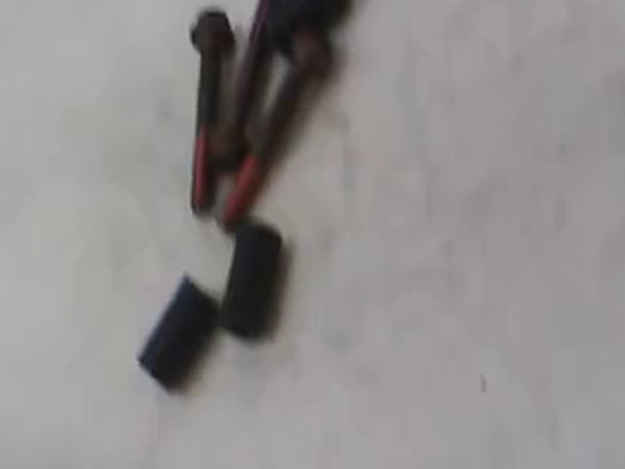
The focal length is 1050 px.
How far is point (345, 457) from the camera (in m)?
0.319
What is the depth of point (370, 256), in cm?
33.5
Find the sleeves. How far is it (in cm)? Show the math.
Pixel: (252, 279)
Opposite edges: (242, 336), (265, 224)
Size in pixels = √((265 - 242)² + (336 - 224)²) = 114 px
True size ≈ 3.8 cm
Distance = focal length × true size / size in pixels = 1050 × 3.8 / 114 = 35.0 cm
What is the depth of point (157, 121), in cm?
40.4
